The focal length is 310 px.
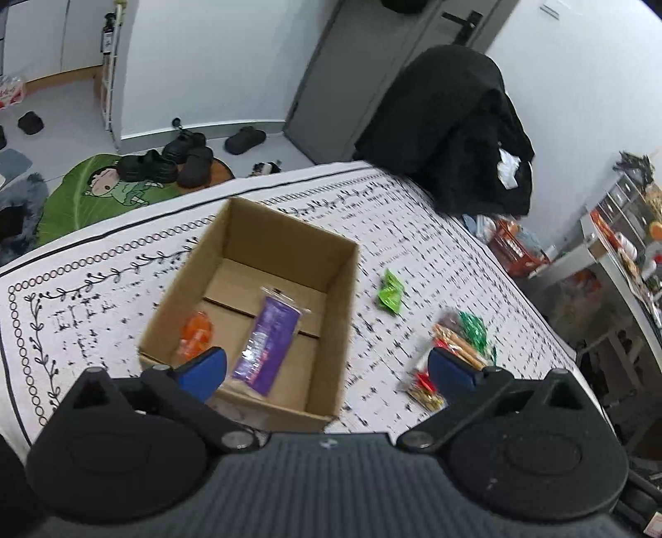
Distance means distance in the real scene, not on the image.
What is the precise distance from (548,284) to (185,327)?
783 mm

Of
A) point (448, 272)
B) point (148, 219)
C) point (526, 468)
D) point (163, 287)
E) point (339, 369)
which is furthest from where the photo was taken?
point (448, 272)

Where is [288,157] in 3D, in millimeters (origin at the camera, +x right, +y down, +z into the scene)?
(-193, -584, 1433)

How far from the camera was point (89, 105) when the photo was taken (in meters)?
1.117

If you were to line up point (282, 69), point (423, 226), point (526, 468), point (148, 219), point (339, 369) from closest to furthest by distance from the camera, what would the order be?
1. point (526, 468)
2. point (339, 369)
3. point (148, 219)
4. point (423, 226)
5. point (282, 69)

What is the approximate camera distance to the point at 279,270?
36.5 centimetres

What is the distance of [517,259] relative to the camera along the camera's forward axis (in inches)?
23.33

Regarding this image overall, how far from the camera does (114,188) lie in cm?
88.2

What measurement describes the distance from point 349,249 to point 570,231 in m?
0.900

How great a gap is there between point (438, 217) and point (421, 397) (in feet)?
1.348

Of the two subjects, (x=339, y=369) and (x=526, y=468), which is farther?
(x=339, y=369)

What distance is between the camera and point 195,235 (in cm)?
37.0

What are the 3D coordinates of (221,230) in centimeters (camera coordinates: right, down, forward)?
(-11.2, -4.8, 30.9)

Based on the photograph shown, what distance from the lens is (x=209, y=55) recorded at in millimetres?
940

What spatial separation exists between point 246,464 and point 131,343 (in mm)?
280

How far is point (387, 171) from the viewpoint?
65.2cm

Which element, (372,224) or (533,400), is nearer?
(533,400)

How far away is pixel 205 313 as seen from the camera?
0.955ft

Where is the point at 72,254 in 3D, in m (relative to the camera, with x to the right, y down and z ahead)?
(-0.304, -0.026, 0.273)

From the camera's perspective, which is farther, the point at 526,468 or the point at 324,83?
the point at 324,83

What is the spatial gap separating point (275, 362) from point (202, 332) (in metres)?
0.075

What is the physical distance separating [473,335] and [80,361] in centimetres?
46.6

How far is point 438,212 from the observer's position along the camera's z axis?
2.053ft
